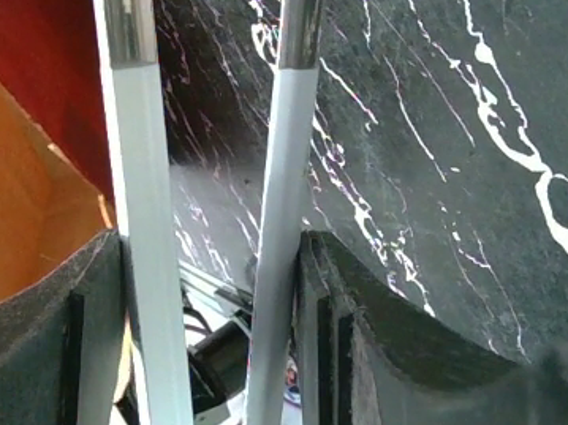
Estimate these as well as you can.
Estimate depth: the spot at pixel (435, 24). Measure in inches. 8.7
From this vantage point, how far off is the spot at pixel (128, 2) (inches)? 4.8
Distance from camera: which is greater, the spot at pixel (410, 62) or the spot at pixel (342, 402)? spot at pixel (410, 62)
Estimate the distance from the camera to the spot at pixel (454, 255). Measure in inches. 11.5
